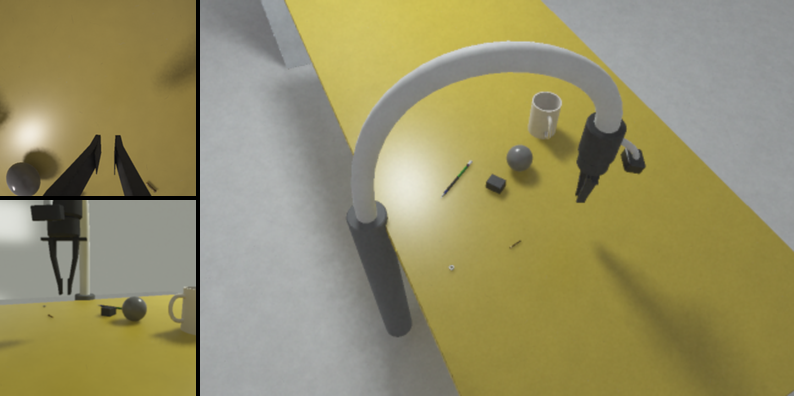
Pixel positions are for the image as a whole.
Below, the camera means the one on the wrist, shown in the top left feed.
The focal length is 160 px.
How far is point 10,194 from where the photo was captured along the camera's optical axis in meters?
0.309

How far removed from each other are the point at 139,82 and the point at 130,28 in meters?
0.077

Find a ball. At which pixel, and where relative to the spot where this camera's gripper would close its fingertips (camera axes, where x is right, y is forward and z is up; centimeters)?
(23, 179), offset (-13.6, 7.4, -8.9)

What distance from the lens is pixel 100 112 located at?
226mm

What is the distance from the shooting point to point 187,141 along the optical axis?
216mm

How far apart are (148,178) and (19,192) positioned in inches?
8.80

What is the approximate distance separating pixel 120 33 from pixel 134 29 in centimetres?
2.1

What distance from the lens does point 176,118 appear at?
212mm

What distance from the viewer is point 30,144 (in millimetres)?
258

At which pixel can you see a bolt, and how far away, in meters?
(151, 187), 0.238 meters

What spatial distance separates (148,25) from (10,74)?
231 mm

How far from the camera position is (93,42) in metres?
0.207

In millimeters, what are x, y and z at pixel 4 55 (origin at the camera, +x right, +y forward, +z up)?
(-163, 232, 71)

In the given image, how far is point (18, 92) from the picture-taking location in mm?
240

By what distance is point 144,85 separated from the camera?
209mm

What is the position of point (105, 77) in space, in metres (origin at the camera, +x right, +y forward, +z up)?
(0.010, 0.215, 0.028)
